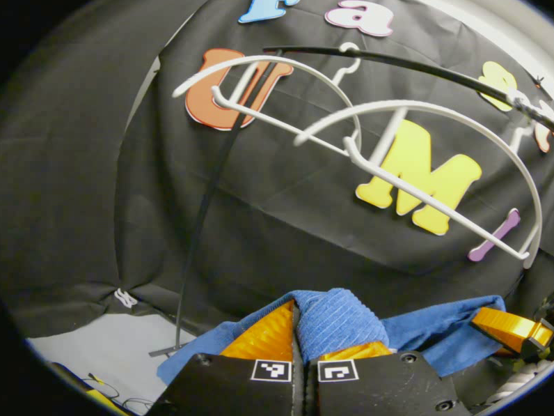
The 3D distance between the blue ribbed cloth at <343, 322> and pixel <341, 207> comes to 53.4 cm.
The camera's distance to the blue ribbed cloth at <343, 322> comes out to 9.4 cm.
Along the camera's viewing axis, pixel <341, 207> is 60.3 cm out.
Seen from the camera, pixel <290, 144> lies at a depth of 58.5 cm.
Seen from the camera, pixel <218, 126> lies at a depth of 62.9 cm.
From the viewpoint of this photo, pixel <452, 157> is 47.2 cm away.
